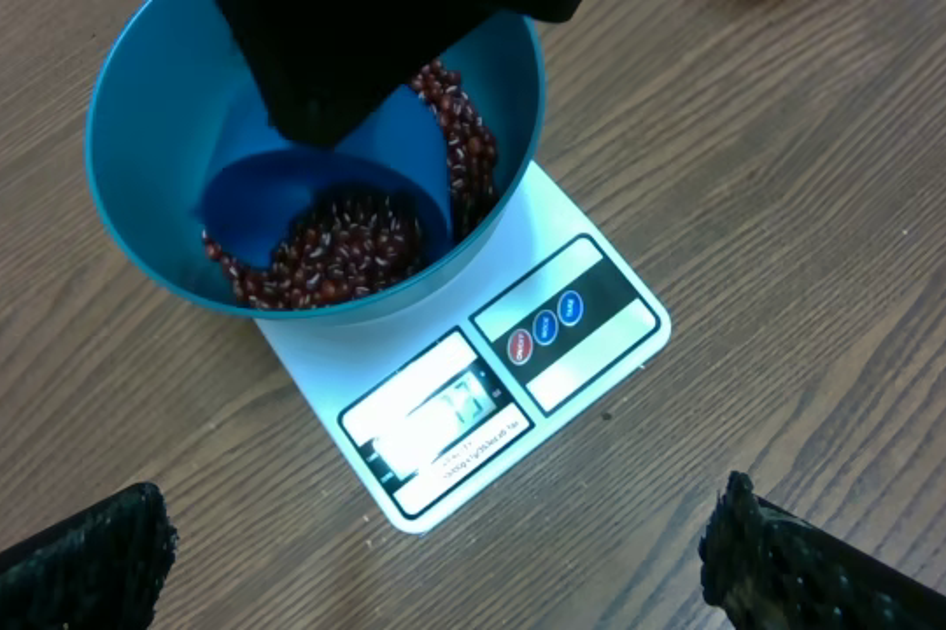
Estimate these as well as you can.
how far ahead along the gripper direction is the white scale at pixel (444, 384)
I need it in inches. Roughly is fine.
6

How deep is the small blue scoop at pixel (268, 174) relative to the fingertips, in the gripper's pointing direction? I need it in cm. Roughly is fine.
12

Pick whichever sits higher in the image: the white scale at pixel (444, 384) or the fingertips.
the white scale at pixel (444, 384)

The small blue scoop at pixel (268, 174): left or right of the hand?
left

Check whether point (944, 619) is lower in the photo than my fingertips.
yes

